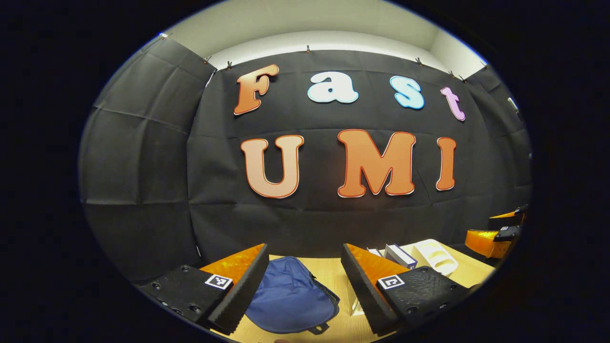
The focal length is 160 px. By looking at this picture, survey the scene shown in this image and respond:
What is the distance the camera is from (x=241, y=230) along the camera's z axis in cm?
69.4

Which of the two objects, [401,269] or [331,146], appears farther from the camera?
[331,146]

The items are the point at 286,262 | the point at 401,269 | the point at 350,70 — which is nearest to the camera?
the point at 401,269

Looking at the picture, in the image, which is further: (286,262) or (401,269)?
(286,262)

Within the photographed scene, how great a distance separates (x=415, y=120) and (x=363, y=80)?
1.201ft

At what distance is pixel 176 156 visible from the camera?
1.769 ft

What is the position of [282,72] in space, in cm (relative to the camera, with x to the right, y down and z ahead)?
(-12.7, -65.8, 68.1)

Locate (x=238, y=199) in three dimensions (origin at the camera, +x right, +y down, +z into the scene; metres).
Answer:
(-0.329, 0.143, 0.692)

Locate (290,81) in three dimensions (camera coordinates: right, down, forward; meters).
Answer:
(-0.074, -0.563, 0.674)

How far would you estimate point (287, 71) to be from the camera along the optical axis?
0.679 meters

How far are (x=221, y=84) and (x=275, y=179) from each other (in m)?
0.783

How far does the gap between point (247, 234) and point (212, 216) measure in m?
0.213

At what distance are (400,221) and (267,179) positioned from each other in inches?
27.65

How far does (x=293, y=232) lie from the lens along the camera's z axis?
689mm

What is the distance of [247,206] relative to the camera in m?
0.693

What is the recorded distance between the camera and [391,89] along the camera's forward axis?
0.602 meters

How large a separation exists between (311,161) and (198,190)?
584 mm

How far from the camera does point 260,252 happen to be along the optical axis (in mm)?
123

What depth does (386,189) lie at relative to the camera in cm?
61.4

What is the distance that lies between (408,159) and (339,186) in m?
0.374

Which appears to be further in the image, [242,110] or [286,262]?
[242,110]

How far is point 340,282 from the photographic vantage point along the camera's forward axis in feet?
1.558

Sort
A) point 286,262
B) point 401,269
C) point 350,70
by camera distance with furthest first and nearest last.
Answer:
point 350,70 → point 286,262 → point 401,269
